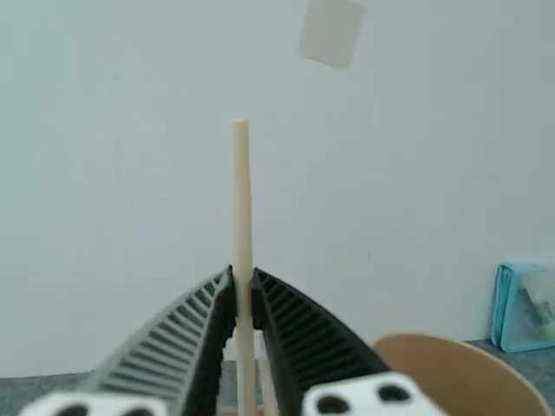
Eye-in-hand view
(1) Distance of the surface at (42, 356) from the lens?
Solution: 0.383 m.
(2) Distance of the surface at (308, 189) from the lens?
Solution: 0.410 m.
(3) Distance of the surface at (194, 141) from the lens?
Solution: 0.362 m.
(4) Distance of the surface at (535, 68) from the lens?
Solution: 0.430 m.
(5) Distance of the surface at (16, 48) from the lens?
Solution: 0.298 m.
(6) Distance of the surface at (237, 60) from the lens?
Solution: 0.350 m.
